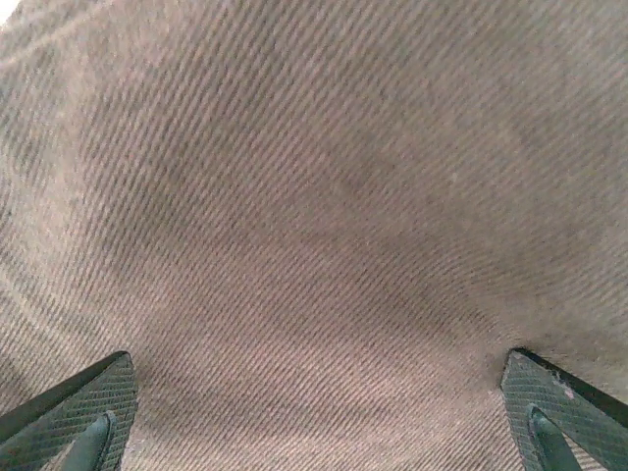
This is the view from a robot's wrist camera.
Work out how far the gripper fingertips are from the brown cloth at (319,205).
[A] 6.7 centimeters
[B] 2.5 centimeters
[C] 4.1 centimeters
[D] 10.9 centimeters

[C] 4.1 centimeters

